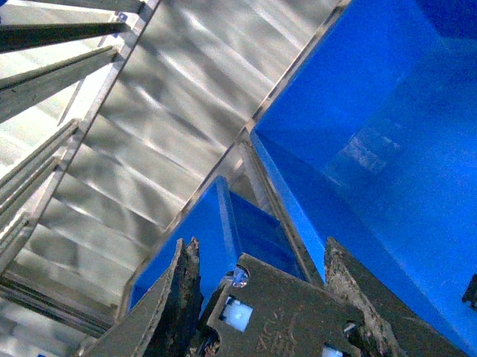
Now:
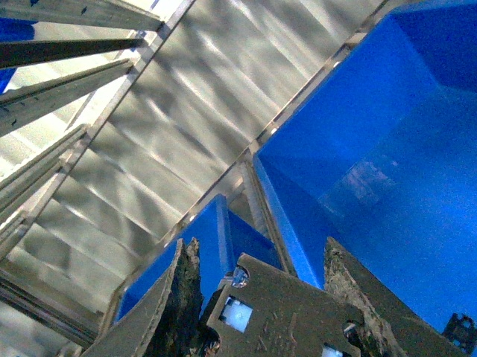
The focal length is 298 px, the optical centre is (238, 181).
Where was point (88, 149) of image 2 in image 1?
[82, 145]
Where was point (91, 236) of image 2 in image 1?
[96, 232]
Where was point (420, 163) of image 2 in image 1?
[426, 123]
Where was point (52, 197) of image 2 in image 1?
[52, 196]
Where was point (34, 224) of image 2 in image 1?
[38, 225]
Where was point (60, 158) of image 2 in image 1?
[55, 155]
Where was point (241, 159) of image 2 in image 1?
[238, 139]
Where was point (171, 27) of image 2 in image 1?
[152, 7]
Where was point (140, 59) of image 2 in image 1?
[124, 44]
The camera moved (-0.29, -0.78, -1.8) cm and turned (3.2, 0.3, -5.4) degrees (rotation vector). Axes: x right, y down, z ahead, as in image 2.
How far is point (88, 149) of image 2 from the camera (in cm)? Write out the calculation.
In image 1: (82, 145)
Lens distortion: small
Without the rotation = (82, 145) rotated by (-3.2, -0.3, 5.4) degrees = (84, 147)
Disparity in x = 84 - 88 = -4 px, too small to triangulate
Estimated depth ≈ 102.5 cm
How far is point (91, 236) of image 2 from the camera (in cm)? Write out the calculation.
In image 1: (96, 232)
Lens distortion: small
Without the rotation = (96, 232) rotated by (-3.2, -0.3, 5.4) degrees = (88, 236)
Disparity in x = 88 - 91 = -3 px, too small to triangulate
Estimated depth ≈ 115.8 cm
